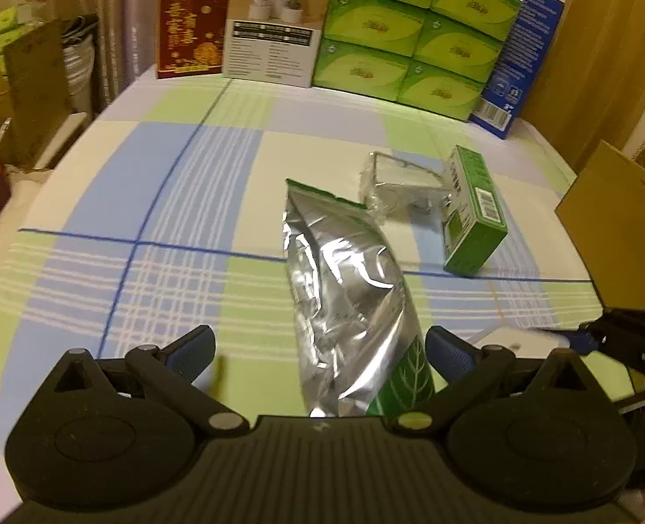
depth reading for point 531,201 (cm) = 35
depth reading for point 480,29 (cm) = 33
depth reading for point 259,520 (cm) = 4
depth reading for point 254,387 (cm) = 17
